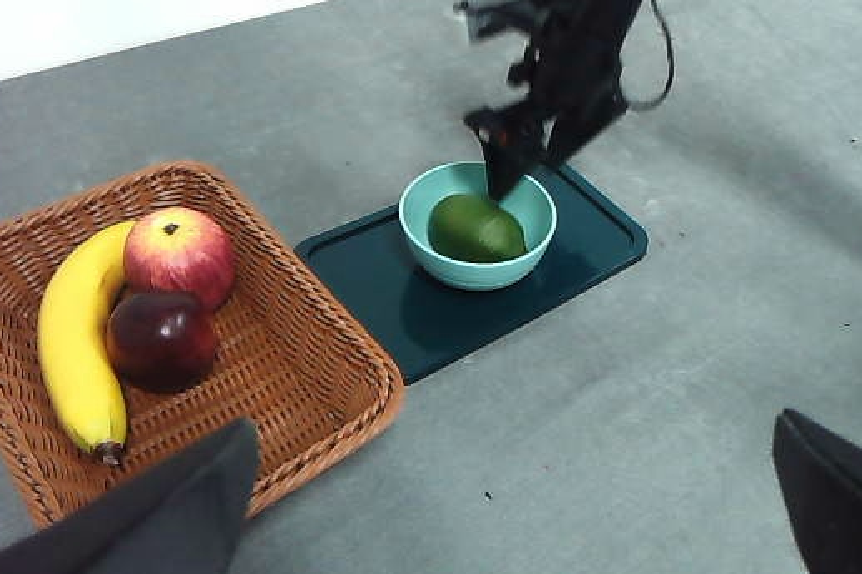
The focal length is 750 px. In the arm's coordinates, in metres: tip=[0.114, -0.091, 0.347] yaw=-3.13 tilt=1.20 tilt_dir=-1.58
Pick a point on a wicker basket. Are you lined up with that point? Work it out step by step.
Wicker basket: pixel (300, 370)
Going straight down, the gripper lands: below the picture
Offset right in the picture: about -0.132 m
Offset up in the picture: about 0.258 m
Picture right, in the arm's axes = (cos(yaw), sin(yaw)) = (cos(-3.13), sin(-3.13)) = (-1.000, -0.012)
Picture up, in the arm's axes = (-sin(yaw), cos(yaw)) = (0.012, -1.000)
Move = offset right * picture right + offset up * picture up = -0.132 * (-1.000, -0.012) + 0.258 * (0.012, -1.000) = (0.135, -0.256) m
New position = tip + move = (0.114, -0.091) + (0.135, -0.256) = (0.249, -0.347) m
Distance to move = sqrt(0.135^2 + (-0.256)^2) = 0.289 m
Lined up (within 0.02 m)? 0.289 >= 0.02, so no
